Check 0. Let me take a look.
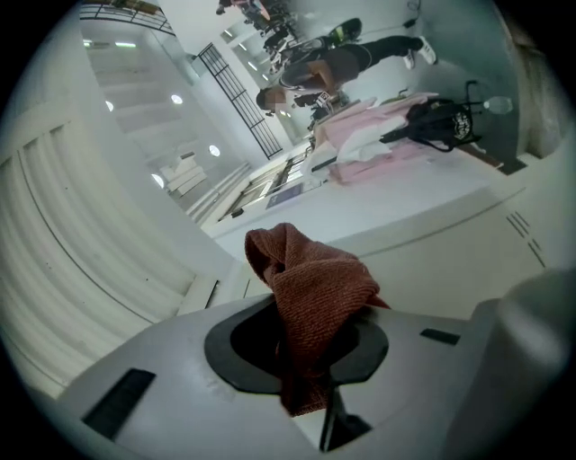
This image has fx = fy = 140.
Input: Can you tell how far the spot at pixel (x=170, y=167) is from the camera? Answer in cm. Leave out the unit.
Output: 279
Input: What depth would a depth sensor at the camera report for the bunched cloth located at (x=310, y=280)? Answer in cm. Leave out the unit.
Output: 8
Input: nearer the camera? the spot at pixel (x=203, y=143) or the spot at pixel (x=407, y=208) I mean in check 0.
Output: spot at pixel (x=407, y=208)
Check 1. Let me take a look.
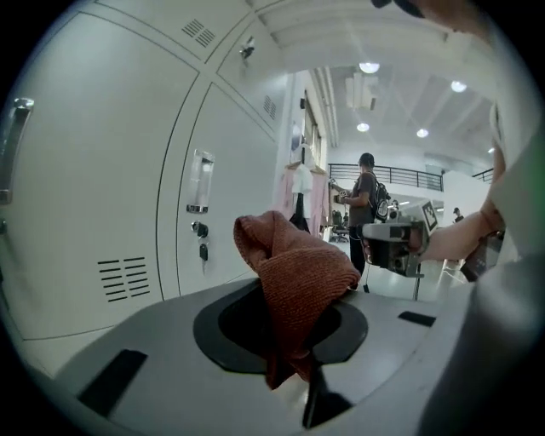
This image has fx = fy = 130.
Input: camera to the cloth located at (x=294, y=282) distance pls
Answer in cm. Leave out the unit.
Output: 7
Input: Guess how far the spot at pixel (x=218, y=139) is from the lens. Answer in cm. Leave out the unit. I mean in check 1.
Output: 21
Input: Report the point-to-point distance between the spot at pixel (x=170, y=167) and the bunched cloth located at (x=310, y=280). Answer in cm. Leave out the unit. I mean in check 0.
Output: 456
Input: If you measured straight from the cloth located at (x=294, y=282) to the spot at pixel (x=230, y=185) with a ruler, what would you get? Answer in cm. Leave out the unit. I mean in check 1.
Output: 23
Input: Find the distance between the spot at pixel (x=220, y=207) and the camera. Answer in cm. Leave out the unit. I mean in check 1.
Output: 24
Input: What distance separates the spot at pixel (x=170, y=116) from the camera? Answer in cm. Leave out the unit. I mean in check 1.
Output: 13
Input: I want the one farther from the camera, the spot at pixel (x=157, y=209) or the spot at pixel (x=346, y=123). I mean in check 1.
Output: spot at pixel (x=346, y=123)
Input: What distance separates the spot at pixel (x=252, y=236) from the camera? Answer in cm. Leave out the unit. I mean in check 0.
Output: 10
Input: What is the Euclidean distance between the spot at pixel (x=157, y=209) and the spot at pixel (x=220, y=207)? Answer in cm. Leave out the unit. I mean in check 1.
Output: 11
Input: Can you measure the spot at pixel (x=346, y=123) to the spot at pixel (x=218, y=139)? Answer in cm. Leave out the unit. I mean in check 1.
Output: 576
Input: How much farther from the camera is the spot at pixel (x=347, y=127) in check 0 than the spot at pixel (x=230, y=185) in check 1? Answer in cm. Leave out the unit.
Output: 52
